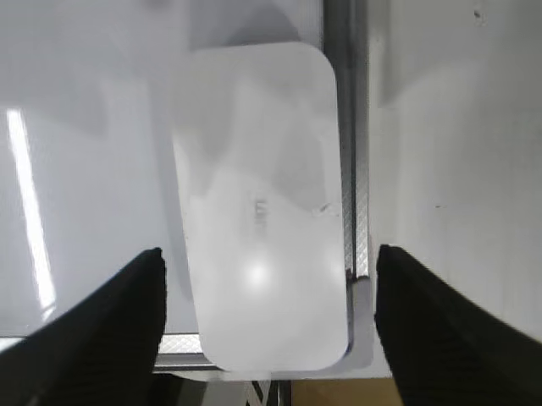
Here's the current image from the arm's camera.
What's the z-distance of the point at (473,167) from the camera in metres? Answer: Close to 0.191 m.
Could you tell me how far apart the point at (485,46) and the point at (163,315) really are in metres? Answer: ~0.166 m
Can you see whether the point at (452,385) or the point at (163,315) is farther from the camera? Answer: The point at (163,315), it's more distant.
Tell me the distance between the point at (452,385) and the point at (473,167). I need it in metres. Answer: Around 0.137 m.
